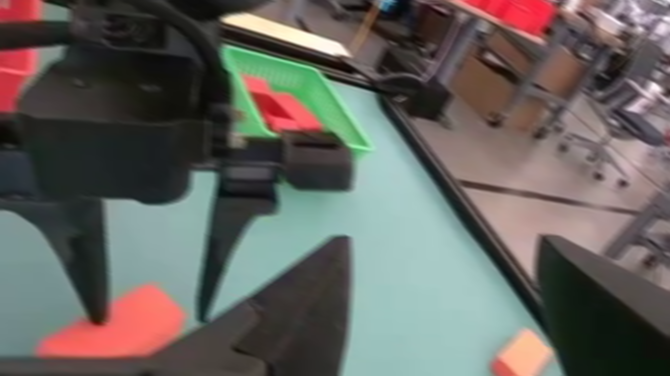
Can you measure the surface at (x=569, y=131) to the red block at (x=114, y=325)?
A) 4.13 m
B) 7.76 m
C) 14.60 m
A)
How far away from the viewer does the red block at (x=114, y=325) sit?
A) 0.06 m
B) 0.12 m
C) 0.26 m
C)
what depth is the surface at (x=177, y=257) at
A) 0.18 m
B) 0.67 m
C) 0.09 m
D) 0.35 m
D)
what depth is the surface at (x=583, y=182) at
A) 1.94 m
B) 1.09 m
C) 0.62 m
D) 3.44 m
D)
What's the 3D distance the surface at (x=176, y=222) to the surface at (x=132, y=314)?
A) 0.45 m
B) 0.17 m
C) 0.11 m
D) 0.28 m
C)
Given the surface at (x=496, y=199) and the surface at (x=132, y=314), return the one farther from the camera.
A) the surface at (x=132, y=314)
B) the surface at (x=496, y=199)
B)
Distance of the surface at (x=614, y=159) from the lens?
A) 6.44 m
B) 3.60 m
B)
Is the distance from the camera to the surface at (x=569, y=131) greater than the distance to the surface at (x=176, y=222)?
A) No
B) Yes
B)
